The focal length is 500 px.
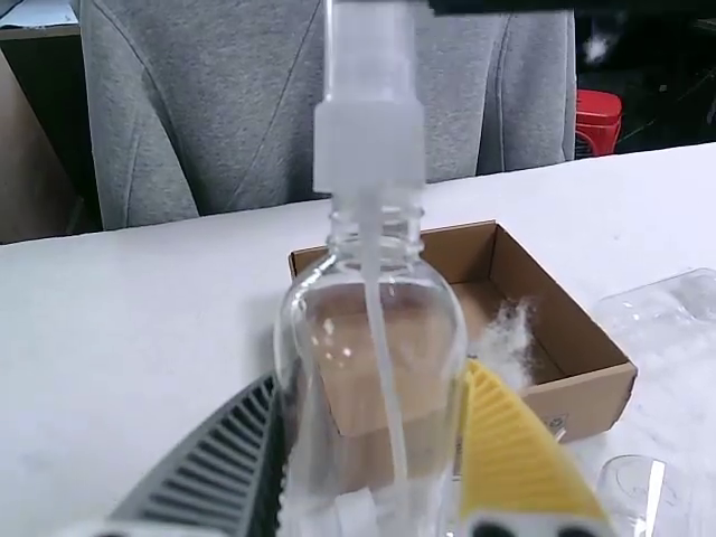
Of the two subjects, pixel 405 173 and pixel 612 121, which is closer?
pixel 405 173

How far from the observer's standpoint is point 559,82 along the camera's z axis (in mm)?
539

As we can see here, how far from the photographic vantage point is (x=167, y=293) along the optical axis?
409 mm

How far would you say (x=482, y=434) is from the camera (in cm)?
10.1

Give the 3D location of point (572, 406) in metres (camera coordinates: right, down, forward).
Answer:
(0.110, 0.070, 0.262)

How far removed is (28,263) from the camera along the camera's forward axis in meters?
0.458

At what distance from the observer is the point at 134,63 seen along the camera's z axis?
0.437 metres

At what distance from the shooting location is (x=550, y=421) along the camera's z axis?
262mm

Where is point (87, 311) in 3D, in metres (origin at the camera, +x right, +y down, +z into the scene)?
(-0.214, 0.031, 0.398)

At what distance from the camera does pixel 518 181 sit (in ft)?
1.744

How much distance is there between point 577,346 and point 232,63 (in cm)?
36.6

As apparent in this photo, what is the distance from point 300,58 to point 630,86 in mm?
2154

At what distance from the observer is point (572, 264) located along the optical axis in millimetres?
416

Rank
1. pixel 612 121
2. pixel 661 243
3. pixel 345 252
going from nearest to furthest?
1. pixel 345 252
2. pixel 661 243
3. pixel 612 121

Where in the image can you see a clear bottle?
(369, 291)

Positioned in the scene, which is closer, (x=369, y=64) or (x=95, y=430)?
(x=369, y=64)

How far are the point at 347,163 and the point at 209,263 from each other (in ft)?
1.199

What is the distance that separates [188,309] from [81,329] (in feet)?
0.260
